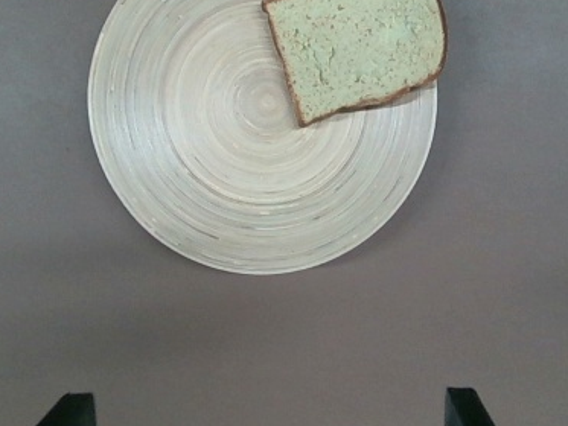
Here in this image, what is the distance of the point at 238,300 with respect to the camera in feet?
1.890

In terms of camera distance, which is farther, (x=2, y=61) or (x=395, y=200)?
(x=2, y=61)

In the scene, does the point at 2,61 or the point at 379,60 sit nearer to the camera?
the point at 379,60

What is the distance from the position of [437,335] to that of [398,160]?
17.7cm

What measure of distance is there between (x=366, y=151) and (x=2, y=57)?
350 mm

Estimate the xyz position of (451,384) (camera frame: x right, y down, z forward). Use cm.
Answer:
(16.1, 16.5, 57.0)

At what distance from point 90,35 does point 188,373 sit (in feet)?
1.100

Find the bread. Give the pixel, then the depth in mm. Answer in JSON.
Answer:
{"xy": [357, 43], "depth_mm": 484}

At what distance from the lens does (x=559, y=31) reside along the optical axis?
1.678ft

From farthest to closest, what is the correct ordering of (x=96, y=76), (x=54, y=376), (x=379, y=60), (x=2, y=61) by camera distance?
(x=54, y=376) > (x=2, y=61) > (x=96, y=76) > (x=379, y=60)

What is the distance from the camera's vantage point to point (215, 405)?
0.591 m

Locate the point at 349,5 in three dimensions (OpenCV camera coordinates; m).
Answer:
(0.054, -0.172, 0.478)

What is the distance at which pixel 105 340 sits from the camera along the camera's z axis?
589 millimetres

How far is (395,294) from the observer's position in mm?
563

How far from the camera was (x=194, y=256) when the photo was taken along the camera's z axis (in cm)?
54.3

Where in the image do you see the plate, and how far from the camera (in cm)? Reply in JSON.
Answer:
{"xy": [200, 142], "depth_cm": 54.2}

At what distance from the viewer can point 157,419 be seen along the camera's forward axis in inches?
23.52

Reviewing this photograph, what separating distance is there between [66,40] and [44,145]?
101 mm

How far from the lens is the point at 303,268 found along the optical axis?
1.757 ft
